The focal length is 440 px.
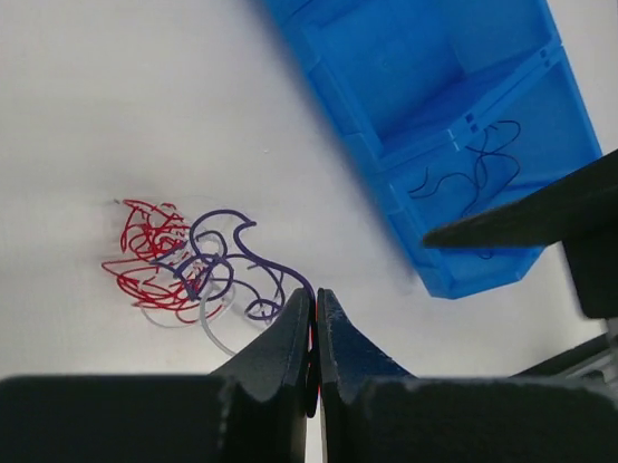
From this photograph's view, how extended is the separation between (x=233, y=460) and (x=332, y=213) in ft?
1.321

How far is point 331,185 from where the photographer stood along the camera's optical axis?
1.429 ft

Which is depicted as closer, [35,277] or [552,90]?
[35,277]

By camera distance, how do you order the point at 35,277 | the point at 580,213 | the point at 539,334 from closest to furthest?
1. the point at 580,213
2. the point at 35,277
3. the point at 539,334

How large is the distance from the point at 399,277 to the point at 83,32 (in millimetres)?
362

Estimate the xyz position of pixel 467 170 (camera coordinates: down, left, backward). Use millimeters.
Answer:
(-74, -193, -528)

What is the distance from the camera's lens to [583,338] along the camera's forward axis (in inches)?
25.61

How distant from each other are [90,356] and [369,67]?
0.373 metres

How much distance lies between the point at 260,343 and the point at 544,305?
620mm

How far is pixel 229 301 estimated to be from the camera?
14.99 inches

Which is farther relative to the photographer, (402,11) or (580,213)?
(402,11)

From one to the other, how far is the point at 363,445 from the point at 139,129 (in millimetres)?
358

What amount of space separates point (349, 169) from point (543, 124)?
241mm

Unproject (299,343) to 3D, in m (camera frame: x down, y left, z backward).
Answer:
(0.024, 0.002, -0.094)

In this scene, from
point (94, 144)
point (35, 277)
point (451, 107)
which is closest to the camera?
point (35, 277)

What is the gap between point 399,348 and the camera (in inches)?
18.60

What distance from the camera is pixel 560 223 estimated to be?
177mm

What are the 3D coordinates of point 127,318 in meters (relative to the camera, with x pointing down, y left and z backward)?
(0.068, 0.141, -0.341)

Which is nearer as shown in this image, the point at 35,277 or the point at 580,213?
the point at 580,213

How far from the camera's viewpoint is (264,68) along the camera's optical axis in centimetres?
40.3

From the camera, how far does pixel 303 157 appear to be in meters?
0.421

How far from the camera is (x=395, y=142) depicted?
418 mm

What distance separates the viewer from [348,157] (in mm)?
446
